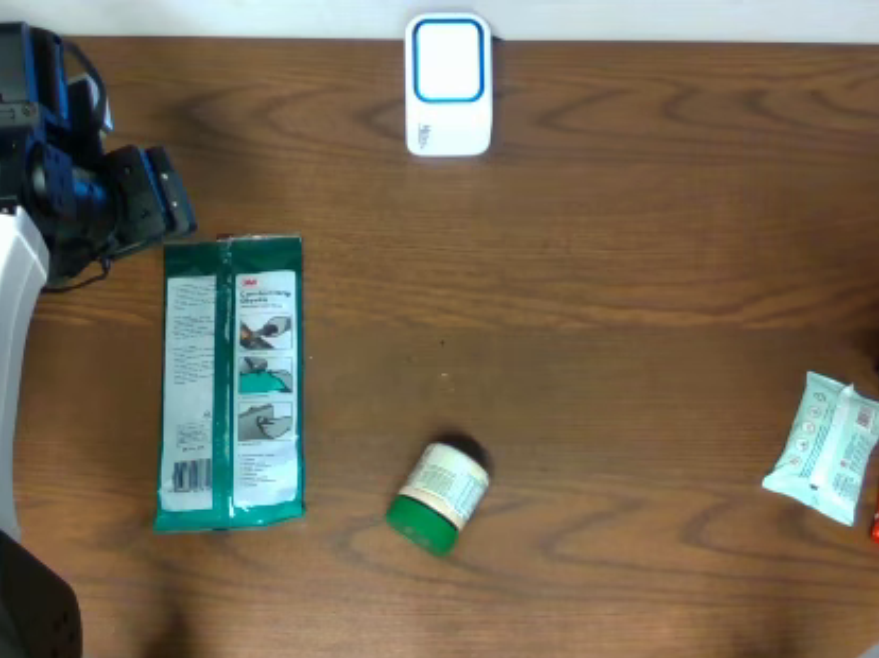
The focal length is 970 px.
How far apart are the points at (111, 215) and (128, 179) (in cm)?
3.7
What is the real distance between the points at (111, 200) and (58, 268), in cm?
7.4
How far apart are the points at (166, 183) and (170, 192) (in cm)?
0.7
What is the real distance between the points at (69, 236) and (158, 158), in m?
0.11
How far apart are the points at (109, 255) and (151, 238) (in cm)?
3.5
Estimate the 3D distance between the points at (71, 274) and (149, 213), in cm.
9.0
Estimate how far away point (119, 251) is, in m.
0.70
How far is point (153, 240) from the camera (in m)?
0.69
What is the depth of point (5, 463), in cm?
47.5
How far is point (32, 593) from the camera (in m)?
0.45
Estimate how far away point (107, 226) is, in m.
0.66
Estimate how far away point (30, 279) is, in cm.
51.7
